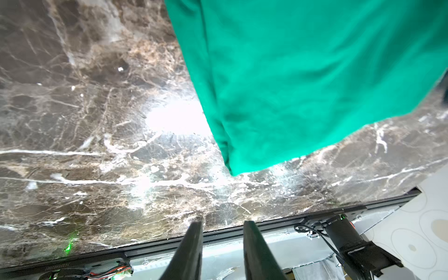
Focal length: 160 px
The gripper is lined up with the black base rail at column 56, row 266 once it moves 285 mm left and 213 mm down.
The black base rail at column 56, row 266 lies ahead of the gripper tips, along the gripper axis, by 86 mm.
